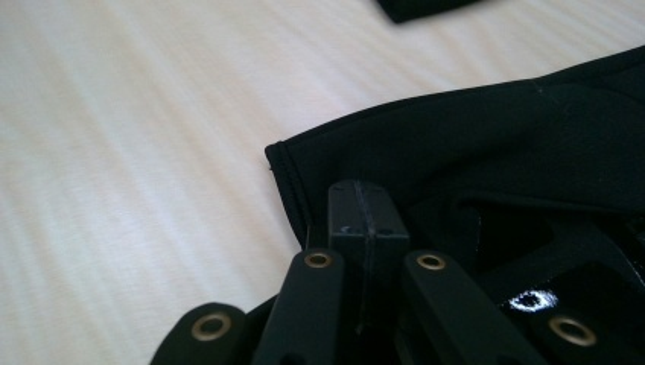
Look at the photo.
Can you tell how far the surface at x=149, y=161 is from the camera? No need to be exact. Spell it out.
One hundred twenty-nine millimetres.
Which is closer: the surface at x=266, y=238, the surface at x=314, y=228?
The surface at x=314, y=228.
Guess how far the surface at x=615, y=152 is from the lens. No need to be exact. Spell it out.
One hundred eight millimetres.
Tell me how far into the scene the surface at x=618, y=298 sits, measured from the camera. No need to be exact. Spell it out.
Eighty-six millimetres.
Find the distance between the surface at x=79, y=274 and the camera. No need to be exact. Spell it out.
One hundred fourteen millimetres.
